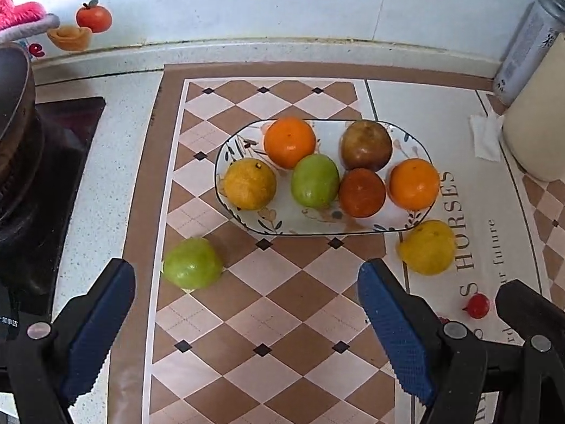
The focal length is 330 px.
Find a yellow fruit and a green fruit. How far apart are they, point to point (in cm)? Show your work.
Yellow fruit: pixel (428, 246), depth ≈ 30.4 cm
Green fruit: pixel (192, 263), depth ≈ 31.8 cm
Gap across the image ≈ 24.5 cm
Depth gap = 31.8 − 30.4 = 1.4 cm
Total distance = √(gap across the image² + depth gap²) = √(24.5² + 1.4²) = 24.5 cm
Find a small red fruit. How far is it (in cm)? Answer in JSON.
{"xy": [477, 305], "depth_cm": 29.3}
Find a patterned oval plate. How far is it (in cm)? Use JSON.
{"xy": [239, 214], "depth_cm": 36.4}
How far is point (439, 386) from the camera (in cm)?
5.5
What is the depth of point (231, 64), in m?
0.528
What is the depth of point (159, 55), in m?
0.509
